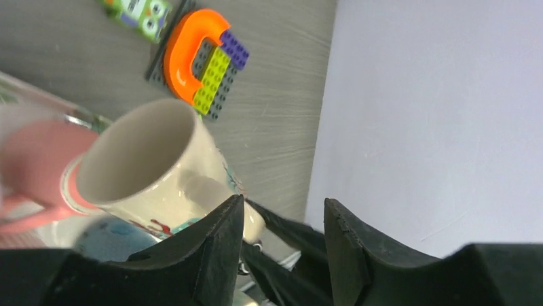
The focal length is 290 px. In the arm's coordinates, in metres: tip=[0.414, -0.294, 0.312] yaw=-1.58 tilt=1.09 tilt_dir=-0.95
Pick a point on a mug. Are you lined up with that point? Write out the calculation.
Mug: at (43, 149)
Going straight down, the gripper lands at: (199, 176)
Offset right in the image: about -0.028 m
Offset up in the image: about 0.001 m
Image right, in the arm's axes = (cos(yaw), sin(yaw)) = (cos(-1.58), sin(-1.58)) = (-0.009, -1.000)
Image up, in the arm's axes = (-sin(yaw), cos(yaw)) = (1.000, -0.009)
Move = offset right * image right + offset up * image up = -0.028 * (-0.009, -1.000) + 0.001 * (1.000, -0.009) = (0.001, 0.028) m
Goal = tip + move = (0.414, -0.294) + (0.001, 0.028) = (0.415, -0.266) m
Length of the move = sqrt(0.001^2 + 0.028^2) = 0.028 m
Lined up (within 0.02 m)? 0.028 >= 0.02, so no
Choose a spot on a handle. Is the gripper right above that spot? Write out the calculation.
Handle: at (51, 214)
Going straight down, the gripper lands at: (199, 176)
Offset right in the image: about -0.041 m
Offset up in the image: about -0.047 m
Image right, in the arm's axes = (cos(yaw), sin(yaw)) = (cos(-1.58), sin(-1.58)) = (-0.009, -1.000)
Image up, in the arm's axes = (-sin(yaw), cos(yaw)) = (1.000, -0.009)
Move = offset right * image right + offset up * image up = -0.041 * (-0.009, -1.000) + (-0.047) * (1.000, -0.009) = (-0.047, 0.041) m
Goal = tip + move = (0.414, -0.294) + (-0.047, 0.041) = (0.367, -0.253) m
Length of the move = sqrt((-0.047)^2 + 0.041^2) = 0.062 m
Lined up (within 0.02 m)? 0.062 >= 0.02, so no
